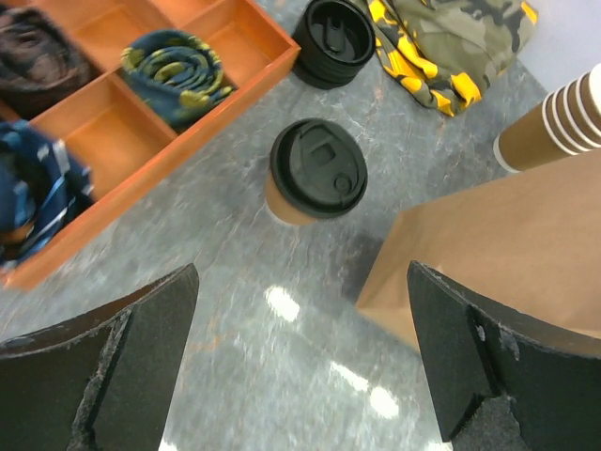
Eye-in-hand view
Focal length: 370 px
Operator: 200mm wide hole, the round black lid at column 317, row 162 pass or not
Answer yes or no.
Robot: Yes
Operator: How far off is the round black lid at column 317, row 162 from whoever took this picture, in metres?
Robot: Roughly 0.306m from the viewpoint.
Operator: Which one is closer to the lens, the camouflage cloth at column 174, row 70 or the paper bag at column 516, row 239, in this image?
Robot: The paper bag is the nearer one.
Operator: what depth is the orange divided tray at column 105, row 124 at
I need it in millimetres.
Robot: Close to 355mm.
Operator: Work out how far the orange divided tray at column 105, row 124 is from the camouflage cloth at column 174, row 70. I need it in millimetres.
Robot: Around 86mm, point to point.
